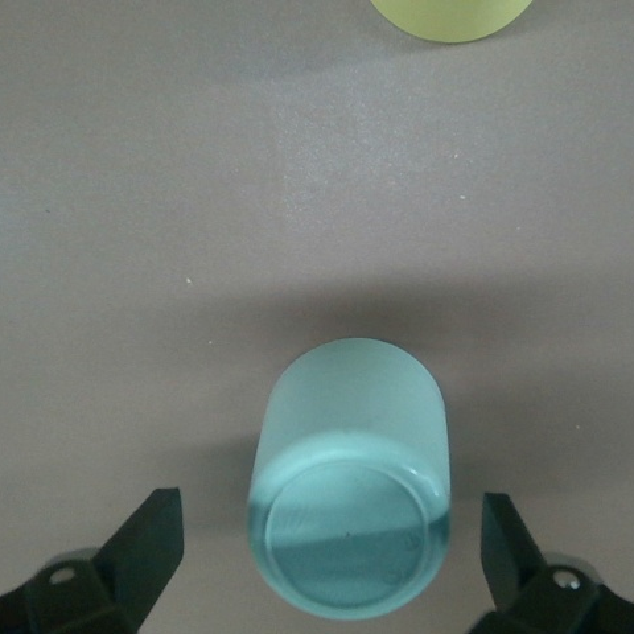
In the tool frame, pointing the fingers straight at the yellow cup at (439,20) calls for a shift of 3.6 cm right and 16.4 cm up.
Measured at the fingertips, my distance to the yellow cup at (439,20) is 17.2 cm.
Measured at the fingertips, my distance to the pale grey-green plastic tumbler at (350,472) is 3.6 cm.
